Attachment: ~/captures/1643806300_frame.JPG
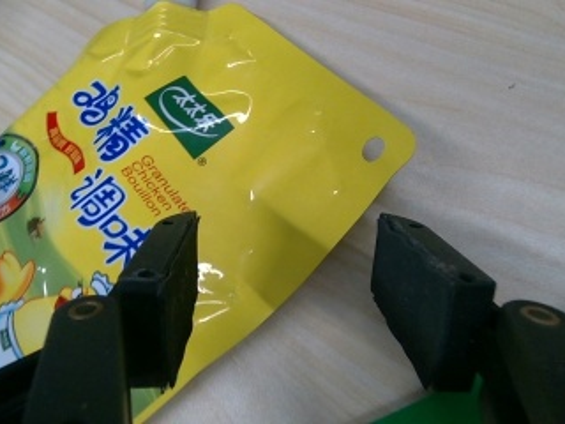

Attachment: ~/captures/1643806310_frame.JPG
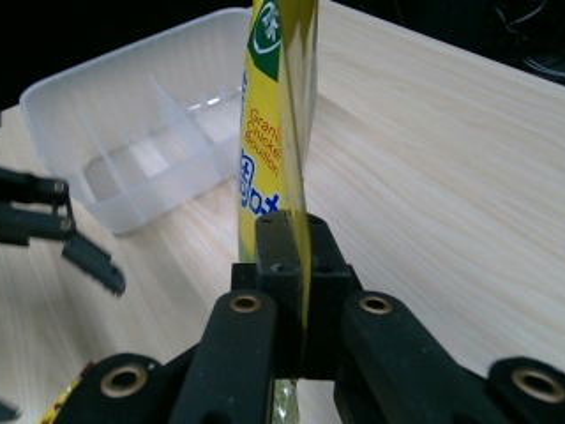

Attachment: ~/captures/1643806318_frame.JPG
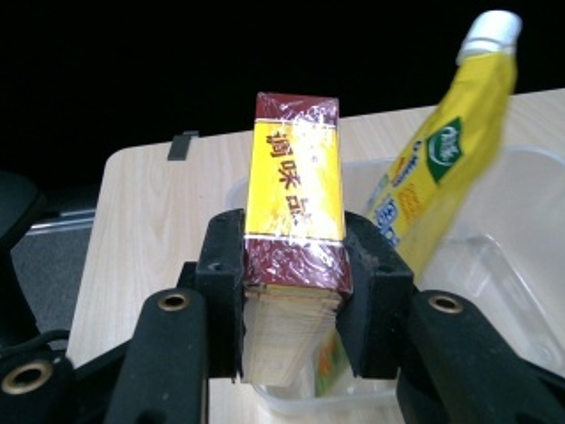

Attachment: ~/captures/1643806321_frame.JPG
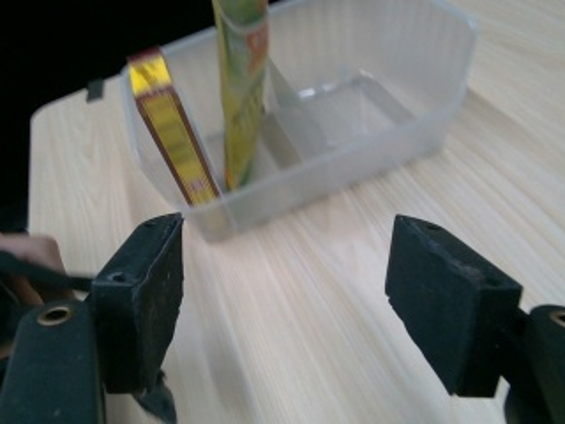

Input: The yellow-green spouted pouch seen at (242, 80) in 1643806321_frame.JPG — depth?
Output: 230 mm from the camera.
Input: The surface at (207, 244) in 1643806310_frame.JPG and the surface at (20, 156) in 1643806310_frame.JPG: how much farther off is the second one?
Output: 99 mm.
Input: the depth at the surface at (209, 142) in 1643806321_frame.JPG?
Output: 367 mm, roughly.
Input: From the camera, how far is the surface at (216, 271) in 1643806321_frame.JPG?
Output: Close to 281 mm.
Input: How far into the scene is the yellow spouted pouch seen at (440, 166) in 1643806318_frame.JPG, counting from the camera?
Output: Roughly 174 mm.
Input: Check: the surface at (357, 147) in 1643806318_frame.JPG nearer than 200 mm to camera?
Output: no
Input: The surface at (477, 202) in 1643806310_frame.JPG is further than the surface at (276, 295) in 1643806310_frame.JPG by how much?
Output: Approximately 247 mm.
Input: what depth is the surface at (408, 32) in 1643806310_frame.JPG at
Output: The surface at (408, 32) in 1643806310_frame.JPG sits about 520 mm away.
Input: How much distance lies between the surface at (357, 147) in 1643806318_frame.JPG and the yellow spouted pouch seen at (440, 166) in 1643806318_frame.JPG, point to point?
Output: I get 271 mm.
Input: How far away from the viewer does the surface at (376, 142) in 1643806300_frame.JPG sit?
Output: Estimated at 133 mm.
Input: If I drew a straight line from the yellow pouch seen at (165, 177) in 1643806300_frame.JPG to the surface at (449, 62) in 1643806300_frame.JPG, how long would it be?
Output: ~107 mm
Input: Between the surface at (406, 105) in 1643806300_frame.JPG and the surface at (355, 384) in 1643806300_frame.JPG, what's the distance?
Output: About 94 mm.
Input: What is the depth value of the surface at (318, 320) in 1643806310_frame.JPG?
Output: Its depth is about 78 mm.
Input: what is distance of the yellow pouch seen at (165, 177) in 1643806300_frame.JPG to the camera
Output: 135 mm or so.
